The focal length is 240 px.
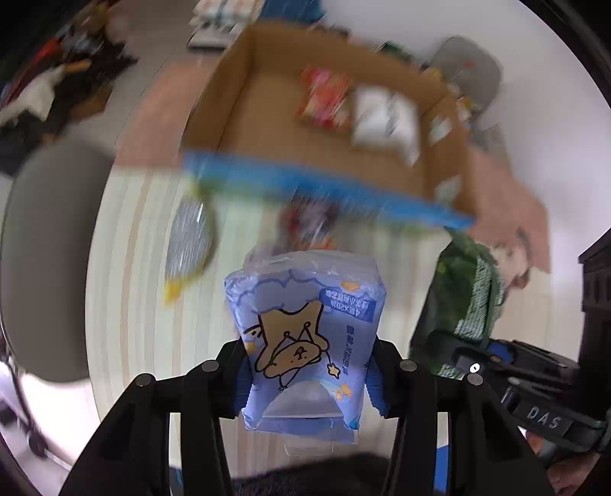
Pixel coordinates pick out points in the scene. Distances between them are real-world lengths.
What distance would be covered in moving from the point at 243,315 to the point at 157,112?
37.3cm

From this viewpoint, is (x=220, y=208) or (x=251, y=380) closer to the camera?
(x=251, y=380)

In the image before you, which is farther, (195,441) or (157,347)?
(157,347)

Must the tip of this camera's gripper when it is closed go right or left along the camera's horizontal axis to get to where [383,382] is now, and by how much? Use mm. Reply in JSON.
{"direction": "right", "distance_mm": 29}

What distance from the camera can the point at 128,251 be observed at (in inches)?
9.47

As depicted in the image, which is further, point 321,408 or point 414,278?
point 414,278

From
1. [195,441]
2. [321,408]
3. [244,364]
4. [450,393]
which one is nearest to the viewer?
[195,441]

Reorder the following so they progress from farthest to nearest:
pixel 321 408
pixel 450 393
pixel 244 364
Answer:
pixel 321 408 → pixel 244 364 → pixel 450 393

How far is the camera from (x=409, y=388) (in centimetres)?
6.7

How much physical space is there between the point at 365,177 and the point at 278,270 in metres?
0.269

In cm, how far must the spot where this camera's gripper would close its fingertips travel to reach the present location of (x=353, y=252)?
19.2

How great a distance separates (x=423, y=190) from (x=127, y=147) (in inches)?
18.48

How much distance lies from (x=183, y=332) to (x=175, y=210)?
0.504ft

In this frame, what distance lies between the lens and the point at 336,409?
0.362 ft

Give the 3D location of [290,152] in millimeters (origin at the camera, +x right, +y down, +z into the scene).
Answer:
(-23, -142, 290)

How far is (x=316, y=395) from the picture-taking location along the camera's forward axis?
0.109 m

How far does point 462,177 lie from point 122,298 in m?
0.479

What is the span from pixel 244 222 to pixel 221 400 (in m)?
0.235

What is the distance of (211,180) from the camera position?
0.223m

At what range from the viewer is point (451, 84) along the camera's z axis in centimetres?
67.5

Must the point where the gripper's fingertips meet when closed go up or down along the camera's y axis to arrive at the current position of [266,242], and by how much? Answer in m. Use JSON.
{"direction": "up", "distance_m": 0.055}

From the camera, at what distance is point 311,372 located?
0.104 m

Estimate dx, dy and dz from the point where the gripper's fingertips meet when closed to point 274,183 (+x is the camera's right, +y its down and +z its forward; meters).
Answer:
(-0.032, -0.108, 0.086)

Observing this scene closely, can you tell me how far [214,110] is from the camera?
0.736ft

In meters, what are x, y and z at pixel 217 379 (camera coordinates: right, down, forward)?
(-0.033, 0.045, 0.074)

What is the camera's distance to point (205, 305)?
0.261 meters

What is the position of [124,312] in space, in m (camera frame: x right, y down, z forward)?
(-0.239, 0.070, 0.232)
